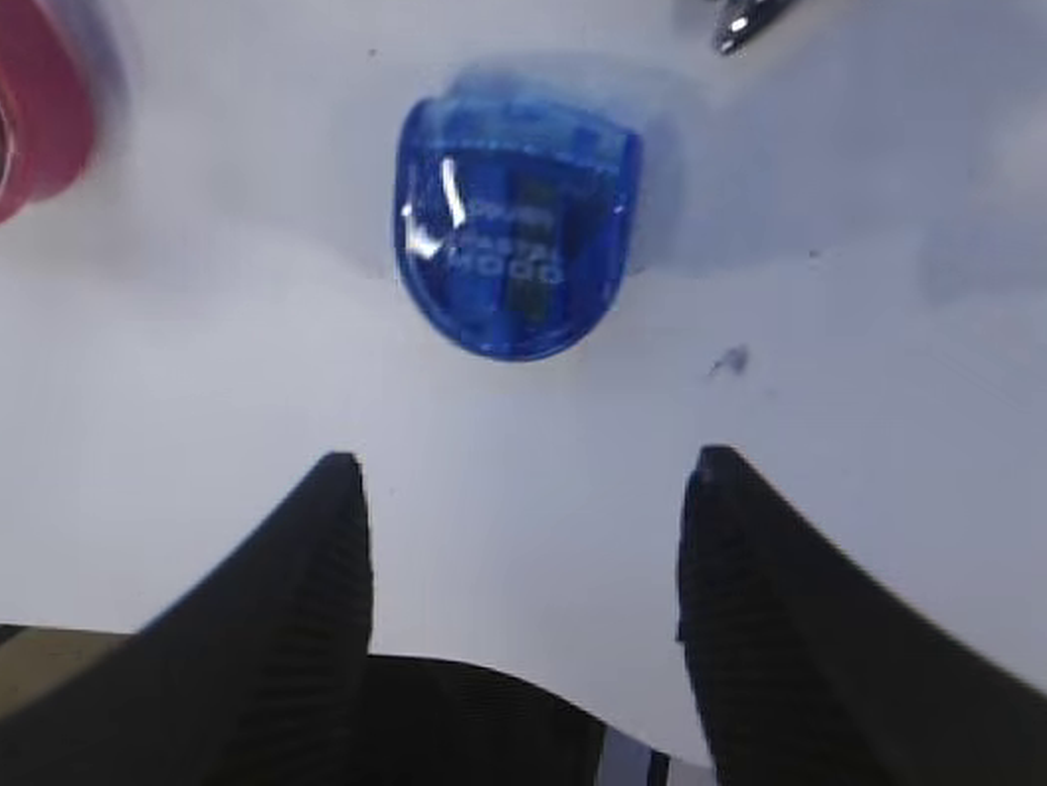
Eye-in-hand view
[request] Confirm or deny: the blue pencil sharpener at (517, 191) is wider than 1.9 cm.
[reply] yes
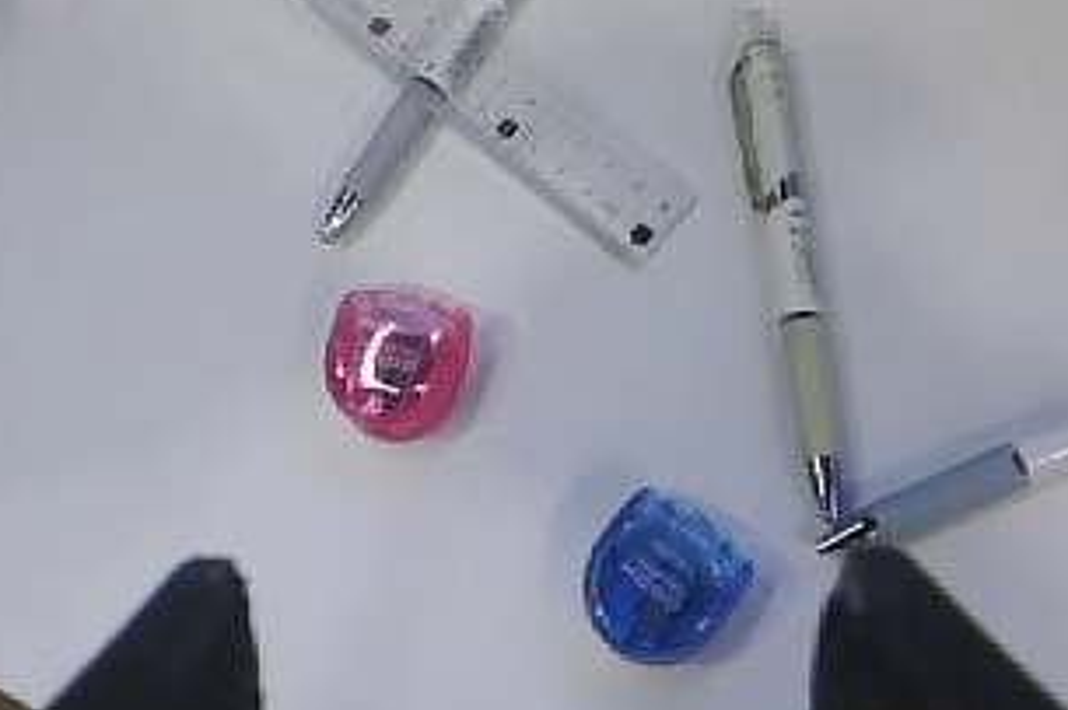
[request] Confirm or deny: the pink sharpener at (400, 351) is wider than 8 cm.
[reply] no
